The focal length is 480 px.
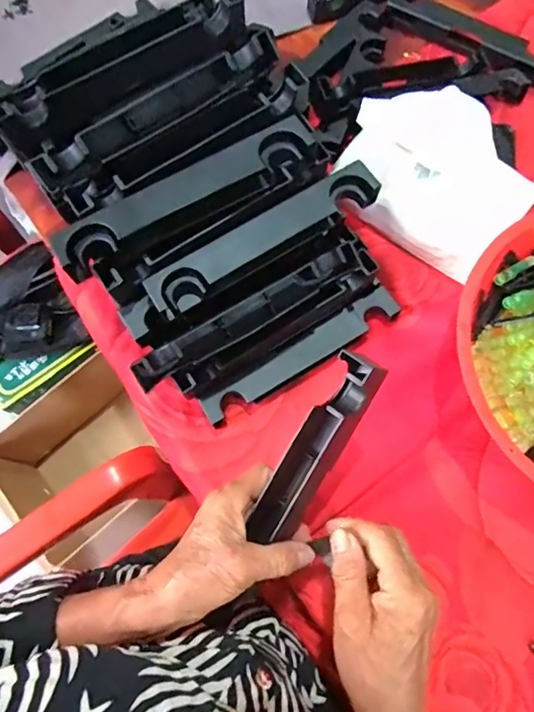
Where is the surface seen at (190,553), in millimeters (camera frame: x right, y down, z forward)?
(-49, 126, 308)

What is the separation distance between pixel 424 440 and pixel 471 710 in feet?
0.666

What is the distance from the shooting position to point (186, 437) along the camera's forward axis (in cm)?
43.2

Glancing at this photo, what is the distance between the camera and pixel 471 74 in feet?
1.681

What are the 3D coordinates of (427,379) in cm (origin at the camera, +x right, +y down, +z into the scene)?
(14.2, 2.1, 42.7)

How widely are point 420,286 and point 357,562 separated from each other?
25.4cm

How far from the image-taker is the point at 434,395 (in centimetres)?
42.5

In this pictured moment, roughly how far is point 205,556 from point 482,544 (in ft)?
0.763

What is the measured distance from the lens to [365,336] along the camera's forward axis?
0.441m

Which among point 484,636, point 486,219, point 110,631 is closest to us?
point 110,631

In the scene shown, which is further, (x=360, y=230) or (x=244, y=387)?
(x=360, y=230)

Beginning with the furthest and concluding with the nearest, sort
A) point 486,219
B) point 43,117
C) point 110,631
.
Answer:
point 486,219 > point 43,117 > point 110,631

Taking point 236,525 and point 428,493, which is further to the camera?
point 428,493

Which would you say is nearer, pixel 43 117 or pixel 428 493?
pixel 43 117

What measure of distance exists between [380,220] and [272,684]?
0.381 meters

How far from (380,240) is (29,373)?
72.6cm

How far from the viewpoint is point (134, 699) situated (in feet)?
0.774

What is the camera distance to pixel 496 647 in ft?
1.240

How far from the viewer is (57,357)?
0.908 m

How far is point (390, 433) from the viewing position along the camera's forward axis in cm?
42.4

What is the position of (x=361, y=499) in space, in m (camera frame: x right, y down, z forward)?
(0.080, 0.122, 0.412)

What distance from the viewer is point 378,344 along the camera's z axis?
17.21 inches

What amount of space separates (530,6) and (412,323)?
43.8 centimetres
